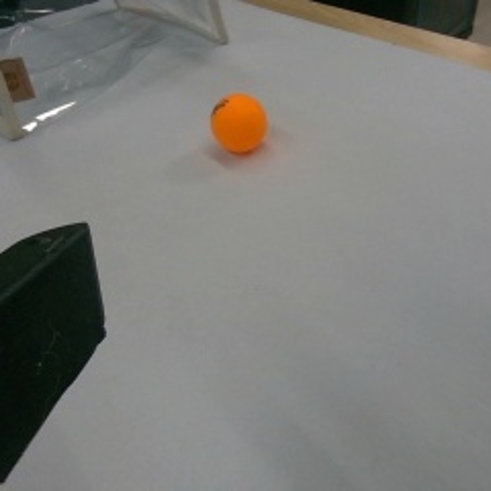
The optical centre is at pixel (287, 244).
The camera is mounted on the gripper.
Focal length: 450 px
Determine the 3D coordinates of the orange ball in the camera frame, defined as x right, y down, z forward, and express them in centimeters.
(-3.3, -8.6, 30.0)
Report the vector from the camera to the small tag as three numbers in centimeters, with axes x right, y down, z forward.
(-20.8, -13.6, 33.5)
